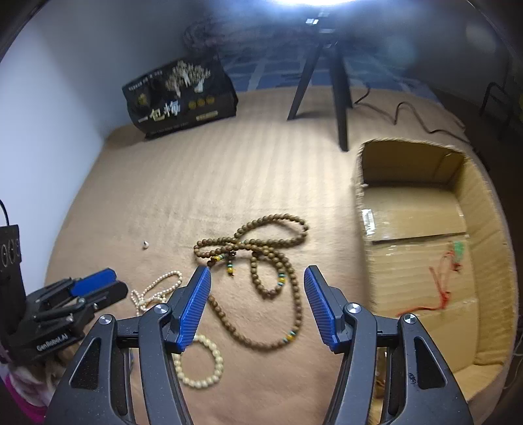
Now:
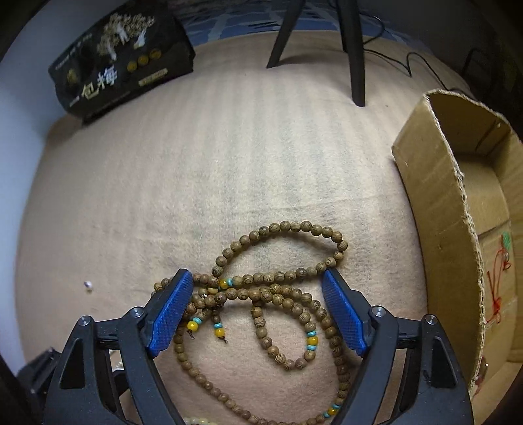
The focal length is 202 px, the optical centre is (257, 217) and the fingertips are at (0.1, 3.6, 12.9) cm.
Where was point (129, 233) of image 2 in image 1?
[185, 215]
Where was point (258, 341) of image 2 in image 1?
[251, 277]
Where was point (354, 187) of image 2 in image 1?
[321, 201]
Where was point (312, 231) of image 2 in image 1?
[290, 220]
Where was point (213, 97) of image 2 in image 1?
[248, 139]
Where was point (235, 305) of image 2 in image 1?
[242, 257]
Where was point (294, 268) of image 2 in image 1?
[278, 239]
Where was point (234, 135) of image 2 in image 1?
[258, 166]
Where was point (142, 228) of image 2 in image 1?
[195, 212]
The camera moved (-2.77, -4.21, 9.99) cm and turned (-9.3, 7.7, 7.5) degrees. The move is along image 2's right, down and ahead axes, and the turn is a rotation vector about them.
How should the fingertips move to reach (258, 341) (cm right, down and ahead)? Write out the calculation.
Same point in image 1: (251, 277)
Lens distortion: too large to triangulate
Depth by eye ≈ 10.2 cm
Right of the camera ≈ 0.0 cm
Down from the camera ≈ 7.3 cm
Offset = (right, down, depth) - fingertips = (0.0, 7.3, 10.2) - (0.1, 3.6, 12.9) = (-0.1, 3.7, -2.7) cm
Between the fingers? no
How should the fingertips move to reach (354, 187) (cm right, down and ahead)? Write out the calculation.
Same point in image 1: (321, 201)
Lens distortion: too large to triangulate
Depth by eye ≈ 12.5 cm
Right of the camera ≈ 6.6 cm
Down from the camera ≈ -2.0 cm
Offset = (right, down, depth) - fingertips = (6.6, -2.0, 12.5) - (0.1, 3.6, 12.9) = (6.5, -5.6, -0.4) cm
Between the fingers? no
